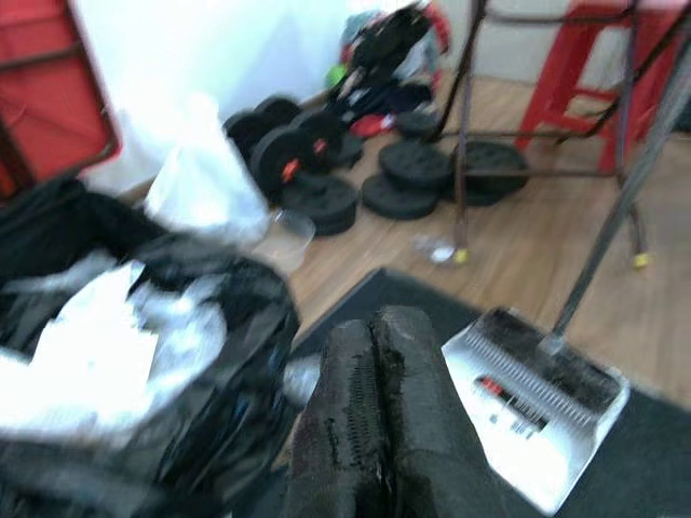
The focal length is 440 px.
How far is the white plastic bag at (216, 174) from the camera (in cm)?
97.0
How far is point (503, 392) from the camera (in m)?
0.743
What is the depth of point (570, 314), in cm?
68.8
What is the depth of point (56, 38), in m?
0.820
